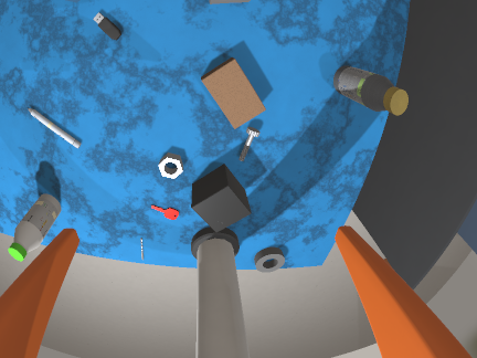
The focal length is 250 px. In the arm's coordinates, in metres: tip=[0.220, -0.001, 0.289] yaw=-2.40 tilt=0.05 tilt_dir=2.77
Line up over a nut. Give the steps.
Nut: at (169, 170)
Spot straight below the gripper: (201, 92)
Error right in the picture ≈ -0.051 m
Error up in the picture ≈ -0.115 m
Picture right, in the arm's axes = (cos(yaw), sin(yaw)) = (cos(-2.40), sin(-2.40)) = (-0.737, -0.675)
Picture up, in the arm's axes = (-sin(yaw), cos(yaw)) = (0.675, -0.737)
Move = error right * picture right + error up * picture up = -0.051 * (-0.737, -0.675) + (-0.115) * (0.675, -0.737) = (-0.040, 0.119) m
Goal = tip + move = (0.220, -0.001) + (-0.040, 0.119) = (0.180, 0.118) m
Length of the move = sqrt((-0.040)^2 + 0.119^2) = 0.126 m
Lined up before moving (within 0.02 m)? 0.126 >= 0.02, so no
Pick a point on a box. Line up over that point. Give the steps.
Box: at (233, 93)
Spot straight below the gripper: (201, 92)
Error right in the picture ≈ 0.039 m
Error up in the picture ≈ 0.007 m
Picture right, in the arm's axes = (cos(yaw), sin(yaw)) = (cos(-2.40), sin(-2.40)) = (-0.737, -0.675)
Picture up, in the arm's axes = (-sin(yaw), cos(yaw)) = (0.675, -0.737)
Move = error right * picture right + error up * picture up = 0.039 * (-0.737, -0.675) + 0.007 * (0.675, -0.737) = (-0.024, -0.031) m
Goal = tip + move = (0.220, -0.001) + (-0.024, -0.031) = (0.196, -0.032) m
Length of the move = sqrt((-0.024)^2 + (-0.031)^2) = 0.039 m
Lined up before moving (within 0.02 m)? 0.039 >= 0.02, so no
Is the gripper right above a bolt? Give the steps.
Bolt: at (248, 141)
Spot straight below the gripper: (201, 92)
Error right in the picture ≈ 0.065 m
Error up in the picture ≈ -0.068 m
Picture right, in the arm's axes = (cos(yaw), sin(yaw)) = (cos(-2.40), sin(-2.40)) = (-0.737, -0.675)
Picture up, in the arm's axes = (-sin(yaw), cos(yaw)) = (0.675, -0.737)
Move = error right * picture right + error up * picture up = 0.065 * (-0.737, -0.675) + (-0.068) * (0.675, -0.737) = (-0.094, 0.006) m
Goal = tip + move = (0.220, -0.001) + (-0.094, 0.006) = (0.126, 0.005) m
Length of the move = sqrt((-0.094)^2 + 0.006^2) = 0.094 m
Lined up (within 0.02 m)? 0.094 >= 0.02, so no
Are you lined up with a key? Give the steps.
Key: at (168, 212)
Spot straight below the gripper: (201, 92)
Error right in the picture ≈ -0.061 m
Error up in the picture ≈ -0.200 m
Picture right, in the arm's axes = (cos(yaw), sin(yaw)) = (cos(-2.40), sin(-2.40)) = (-0.737, -0.675)
Picture up, in the arm's axes = (-sin(yaw), cos(yaw)) = (0.675, -0.737)
Move = error right * picture right + error up * picture up = -0.061 * (-0.737, -0.675) + (-0.200) * (0.675, -0.737) = (-0.090, 0.189) m
Goal = tip + move = (0.220, -0.001) + (-0.090, 0.189) = (0.130, 0.188) m
Length of the move = sqrt((-0.090)^2 + 0.189^2) = 0.209 m
Lined up (within 0.02 m)? 0.209 >= 0.02, so no
